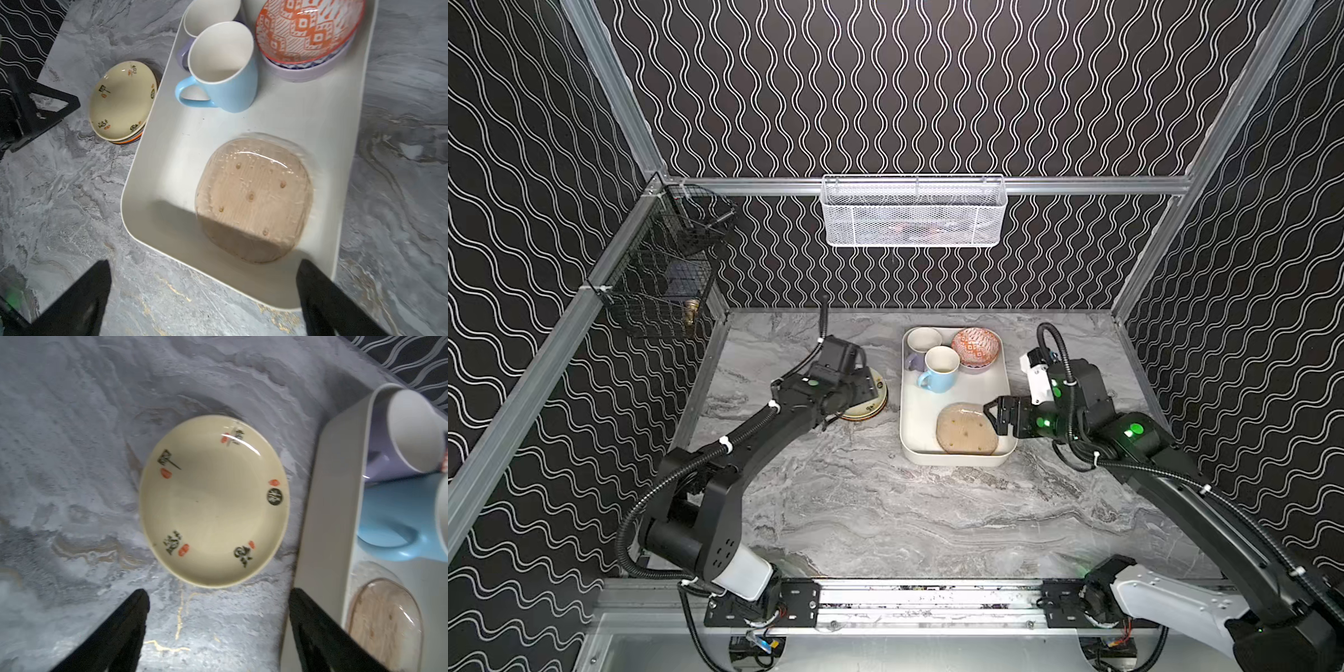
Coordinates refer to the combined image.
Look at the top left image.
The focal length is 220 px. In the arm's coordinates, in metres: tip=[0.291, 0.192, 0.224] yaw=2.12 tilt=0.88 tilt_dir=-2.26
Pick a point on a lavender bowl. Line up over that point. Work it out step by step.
Lavender bowl: pixel (305, 70)
Where the gripper would land: (260, 246)
Error right in the image ≈ 0.078 m
Error up in the image ≈ 0.185 m
Image right, in the arm's axes = (cos(yaw), sin(yaw)) = (cos(2.12), sin(2.12)) = (-0.522, 0.853)
Image up, in the arm's axes = (-sin(yaw), cos(yaw)) = (-0.853, -0.522)
Move = error right · image right + error up · image up = 0.078 · (-0.522, 0.853) + 0.185 · (-0.853, -0.522) = (-0.199, -0.030) m
Goal = tip + move = (0.291, 0.192) + (-0.199, -0.030) = (0.092, 0.162) m
Distance to move = √((-0.199)² + (-0.030)²) = 0.201 m
Lined up before moving (within 0.02 m)? 0.201 ≥ 0.02, so no
